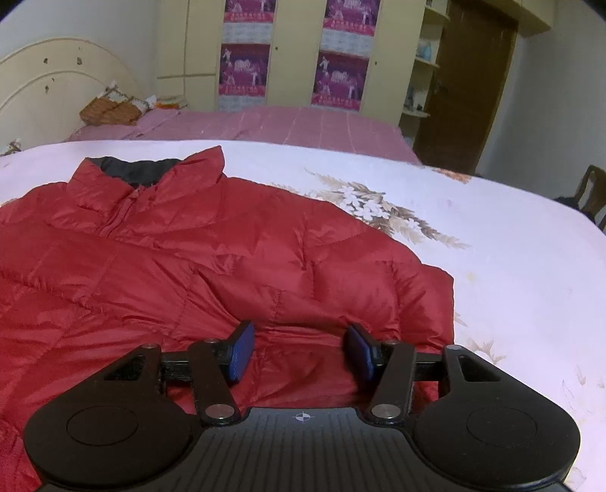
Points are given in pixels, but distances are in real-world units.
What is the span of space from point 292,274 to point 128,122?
1632 mm

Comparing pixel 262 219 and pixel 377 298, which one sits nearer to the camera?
pixel 377 298

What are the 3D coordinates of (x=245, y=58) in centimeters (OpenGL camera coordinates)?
(-44.5, 152.4, -168.1)

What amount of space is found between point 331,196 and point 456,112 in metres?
2.790

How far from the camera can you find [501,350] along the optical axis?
166mm

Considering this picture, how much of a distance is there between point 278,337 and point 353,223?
128mm

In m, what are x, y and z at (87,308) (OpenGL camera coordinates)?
(-0.126, -0.027, -0.126)

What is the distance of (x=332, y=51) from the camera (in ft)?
5.383

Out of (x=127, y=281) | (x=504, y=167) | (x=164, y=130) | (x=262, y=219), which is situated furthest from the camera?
(x=504, y=167)

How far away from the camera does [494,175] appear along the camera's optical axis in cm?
242.5

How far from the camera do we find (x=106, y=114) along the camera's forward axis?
3.755 feet

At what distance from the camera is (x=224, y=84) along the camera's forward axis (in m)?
1.815

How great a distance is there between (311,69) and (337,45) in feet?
0.928

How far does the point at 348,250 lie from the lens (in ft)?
0.675

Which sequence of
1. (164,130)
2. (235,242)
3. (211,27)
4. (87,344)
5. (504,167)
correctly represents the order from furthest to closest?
(504,167) > (211,27) > (164,130) > (235,242) > (87,344)

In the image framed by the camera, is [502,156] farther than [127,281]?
Yes

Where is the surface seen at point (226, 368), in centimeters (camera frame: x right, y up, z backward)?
(-2.6, -3.6, -8.8)

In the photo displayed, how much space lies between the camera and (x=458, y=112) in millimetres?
2206

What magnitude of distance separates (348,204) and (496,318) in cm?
18.1

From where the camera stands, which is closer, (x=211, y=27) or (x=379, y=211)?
(x=379, y=211)

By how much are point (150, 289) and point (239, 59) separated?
2212 millimetres

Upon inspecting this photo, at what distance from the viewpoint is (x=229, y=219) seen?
0.213 meters

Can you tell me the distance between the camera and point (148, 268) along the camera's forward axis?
152 mm
